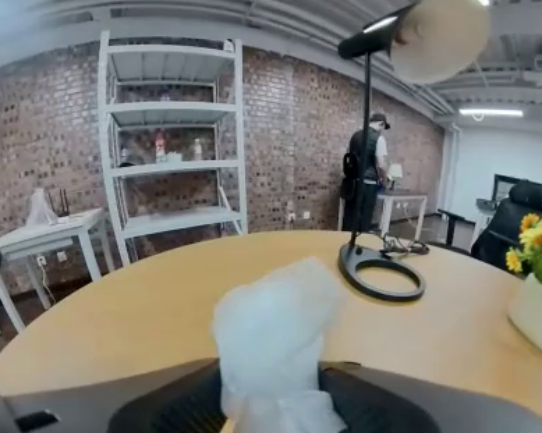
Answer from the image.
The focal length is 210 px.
The image puts pixel (342, 259) at a depth of 0.39 m.
The image puts pixel (187, 235) at a depth of 2.06 m.
The image puts pixel (303, 187) at a depth of 2.63 m.
The image puts pixel (376, 95) at a depth of 2.97 m.
The image puts pixel (406, 96) at a depth of 3.23 m.
The image puts pixel (339, 106) at a depth of 2.68 m.
Measured from the camera, pixel (266, 98) is 2.24 m away.
